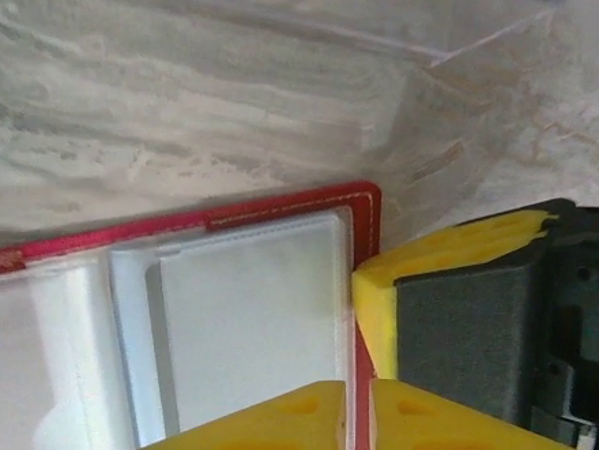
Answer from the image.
### Depth to point (53, 108), please.
(A) 4.9 in
(B) 8.5 in
A

### Work out how far point (347, 243) is from the camera's viewpoint.
(A) 6.5 in
(B) 13.8 in
A

### What's the camera depth reading for point (19, 167)?
(A) 1.4 in
(B) 4.9 in
(C) 2.7 in
(D) 8.9 in
B

### depth of point (289, 295)
(A) 3.0 in
(B) 1.4 in
(C) 6.2 in
(D) 0.7 in
C

